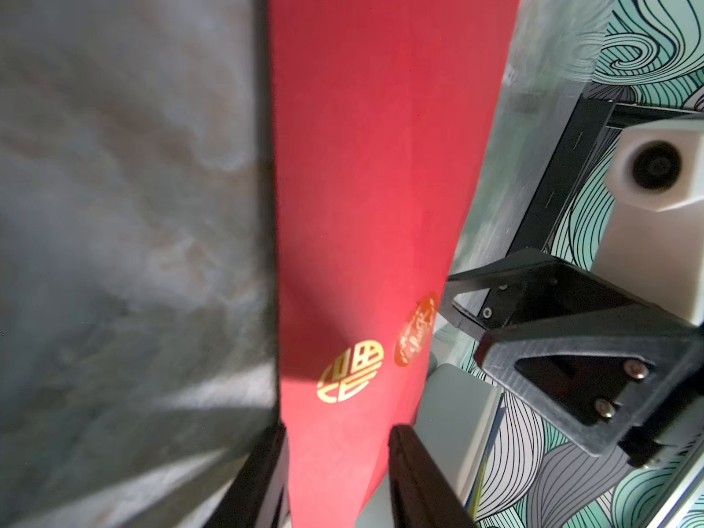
To line the gripper up with the red envelope, it needs to move 0.4 in to the right.
To be level with the red envelope, the gripper must still advance 0.4 in.
Aiming the end effector at the red envelope requires, in the camera image, a move up.
